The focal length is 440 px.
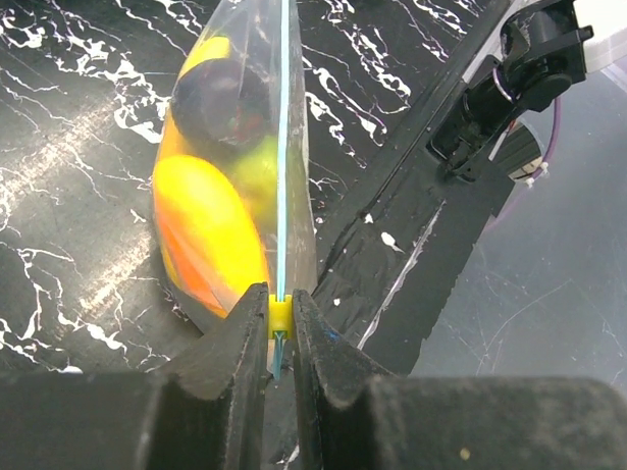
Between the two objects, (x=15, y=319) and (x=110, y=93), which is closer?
(x=15, y=319)

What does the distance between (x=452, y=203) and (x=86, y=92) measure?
393 mm

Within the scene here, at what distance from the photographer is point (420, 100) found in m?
0.542

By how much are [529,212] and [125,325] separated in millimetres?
467

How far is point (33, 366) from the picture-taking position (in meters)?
0.308

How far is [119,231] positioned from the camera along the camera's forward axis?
14.27 inches

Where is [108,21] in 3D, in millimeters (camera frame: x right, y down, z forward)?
(-202, -211, 423)

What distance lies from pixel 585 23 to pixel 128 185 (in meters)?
0.436

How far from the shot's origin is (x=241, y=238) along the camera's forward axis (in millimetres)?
250

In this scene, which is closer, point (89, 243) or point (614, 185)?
point (89, 243)

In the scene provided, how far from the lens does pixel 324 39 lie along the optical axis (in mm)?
517

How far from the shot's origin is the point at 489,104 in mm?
511

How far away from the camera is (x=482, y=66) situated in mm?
603

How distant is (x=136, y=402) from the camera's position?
0.101 ft

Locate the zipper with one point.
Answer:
[281, 146]

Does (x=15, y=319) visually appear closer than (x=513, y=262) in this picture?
Yes

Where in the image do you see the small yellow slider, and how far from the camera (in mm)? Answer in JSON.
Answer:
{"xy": [279, 314], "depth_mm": 128}

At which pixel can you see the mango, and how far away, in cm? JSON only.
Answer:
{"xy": [204, 227], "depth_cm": 25.2}

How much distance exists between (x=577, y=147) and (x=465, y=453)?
698 mm

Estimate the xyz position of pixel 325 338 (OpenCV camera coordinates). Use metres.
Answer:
(0.003, 0.023, 0.097)
